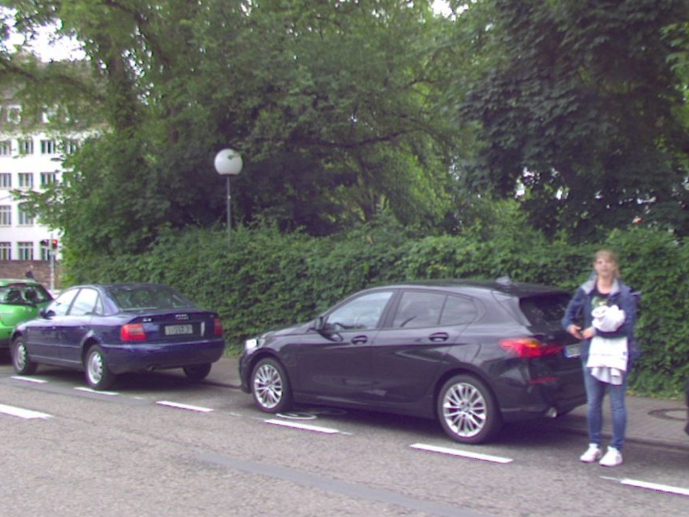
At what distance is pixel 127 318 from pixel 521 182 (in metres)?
6.59

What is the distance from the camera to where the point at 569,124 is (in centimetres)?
990

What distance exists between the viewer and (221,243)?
1479 cm

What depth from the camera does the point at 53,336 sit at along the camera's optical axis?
11.5 metres

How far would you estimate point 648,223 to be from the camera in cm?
1032

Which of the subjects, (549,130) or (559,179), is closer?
(549,130)

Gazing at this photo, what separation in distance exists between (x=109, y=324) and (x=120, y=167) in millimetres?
10270

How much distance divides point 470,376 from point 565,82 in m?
5.40

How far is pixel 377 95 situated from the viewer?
14.4 m

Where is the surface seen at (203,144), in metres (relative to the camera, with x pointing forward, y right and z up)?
(19.65, -3.42, 2.71)

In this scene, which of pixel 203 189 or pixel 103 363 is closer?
pixel 103 363

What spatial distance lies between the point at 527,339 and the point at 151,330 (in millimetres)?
5522

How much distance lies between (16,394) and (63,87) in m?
13.4

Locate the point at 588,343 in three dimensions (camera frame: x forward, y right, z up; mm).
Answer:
(6221, 1951, -653)

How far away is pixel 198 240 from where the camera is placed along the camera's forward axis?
16998mm

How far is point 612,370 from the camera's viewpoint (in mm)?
6038

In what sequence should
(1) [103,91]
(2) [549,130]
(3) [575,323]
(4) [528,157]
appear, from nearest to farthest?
(3) [575,323] → (2) [549,130] → (4) [528,157] → (1) [103,91]

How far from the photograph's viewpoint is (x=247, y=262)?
14.3m

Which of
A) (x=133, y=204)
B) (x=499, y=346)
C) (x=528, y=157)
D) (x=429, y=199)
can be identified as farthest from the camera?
(x=429, y=199)

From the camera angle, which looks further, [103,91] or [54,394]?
[103,91]

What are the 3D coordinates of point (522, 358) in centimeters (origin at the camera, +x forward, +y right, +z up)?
(669, 153, -83)

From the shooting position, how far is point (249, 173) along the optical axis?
18363mm

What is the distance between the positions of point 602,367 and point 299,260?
7.81 metres
